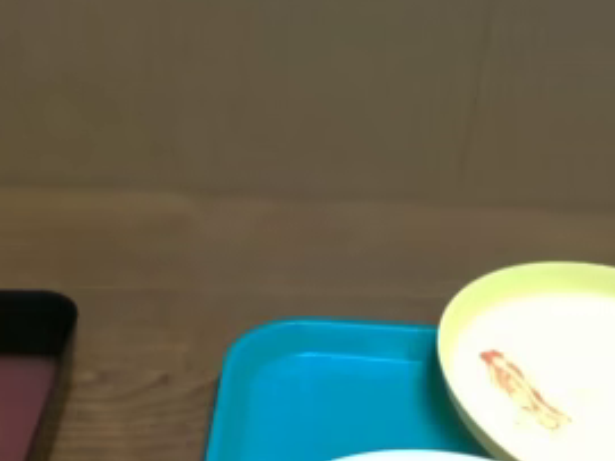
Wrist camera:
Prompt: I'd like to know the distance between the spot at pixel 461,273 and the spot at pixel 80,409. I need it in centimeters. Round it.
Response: approx 28 cm

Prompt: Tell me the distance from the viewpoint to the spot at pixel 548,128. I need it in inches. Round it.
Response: Depth: 24 in.

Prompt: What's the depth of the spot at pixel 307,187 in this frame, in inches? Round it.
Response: Around 25 in.

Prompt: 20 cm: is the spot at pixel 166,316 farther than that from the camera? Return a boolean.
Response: true

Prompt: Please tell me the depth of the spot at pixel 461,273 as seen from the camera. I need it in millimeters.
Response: Roughly 519 mm.

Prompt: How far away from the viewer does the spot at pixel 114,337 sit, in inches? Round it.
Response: Its depth is about 17 in.

